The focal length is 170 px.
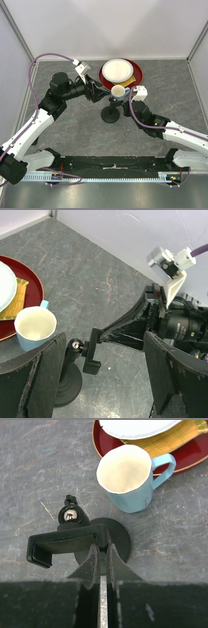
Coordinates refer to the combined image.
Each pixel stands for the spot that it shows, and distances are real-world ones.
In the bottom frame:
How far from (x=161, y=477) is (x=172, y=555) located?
0.138m

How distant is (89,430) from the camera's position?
452 millimetres

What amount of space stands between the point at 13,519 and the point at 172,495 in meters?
0.387

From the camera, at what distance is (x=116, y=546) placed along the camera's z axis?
321 mm

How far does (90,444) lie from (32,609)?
46.2 centimetres

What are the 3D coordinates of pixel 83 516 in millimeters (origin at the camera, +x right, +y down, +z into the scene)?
(-21, -8, 174)

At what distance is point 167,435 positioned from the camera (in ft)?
1.105

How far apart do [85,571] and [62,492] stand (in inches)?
14.02

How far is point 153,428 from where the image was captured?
310 millimetres

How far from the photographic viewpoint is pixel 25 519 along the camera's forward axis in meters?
0.428

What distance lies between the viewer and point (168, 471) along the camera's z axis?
0.899 feet

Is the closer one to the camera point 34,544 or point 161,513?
point 34,544

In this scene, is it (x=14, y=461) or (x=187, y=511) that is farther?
(x=14, y=461)

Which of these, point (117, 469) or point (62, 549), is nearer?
point (62, 549)

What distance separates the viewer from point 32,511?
42.8 cm

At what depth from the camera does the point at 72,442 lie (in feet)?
1.502

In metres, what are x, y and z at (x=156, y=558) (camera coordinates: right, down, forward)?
(0.094, 0.062, 0.301)
